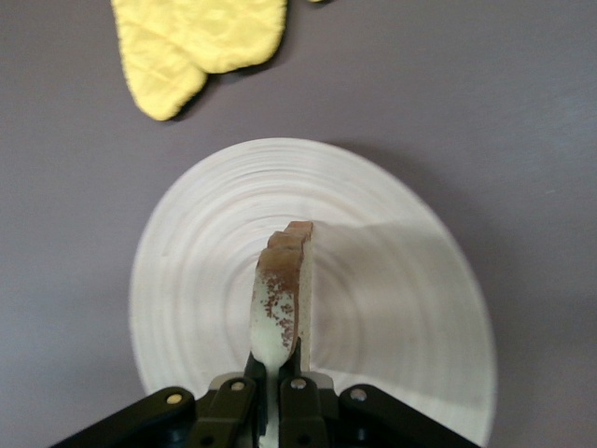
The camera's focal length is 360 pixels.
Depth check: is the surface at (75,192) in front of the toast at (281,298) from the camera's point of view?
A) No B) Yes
A
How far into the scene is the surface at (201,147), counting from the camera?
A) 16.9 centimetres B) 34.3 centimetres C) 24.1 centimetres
B
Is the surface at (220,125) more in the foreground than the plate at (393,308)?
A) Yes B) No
B
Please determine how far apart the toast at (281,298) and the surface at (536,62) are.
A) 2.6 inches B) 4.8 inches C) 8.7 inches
C
